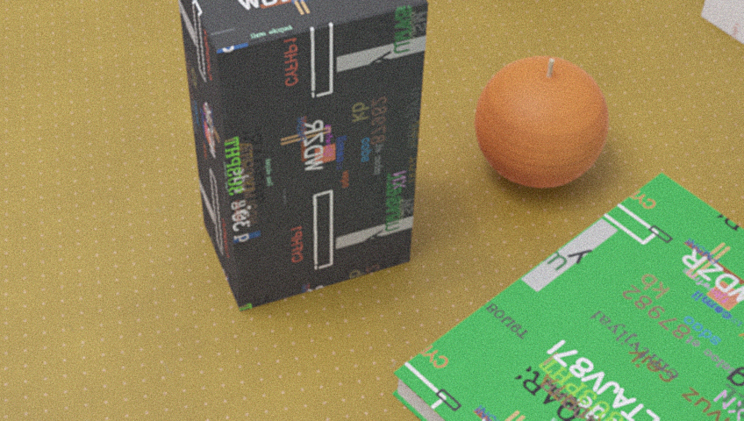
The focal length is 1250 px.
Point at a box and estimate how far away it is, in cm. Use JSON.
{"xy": [304, 137], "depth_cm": 52.1}
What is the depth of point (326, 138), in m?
0.526
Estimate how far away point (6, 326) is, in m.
0.580
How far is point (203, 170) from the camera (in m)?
0.580
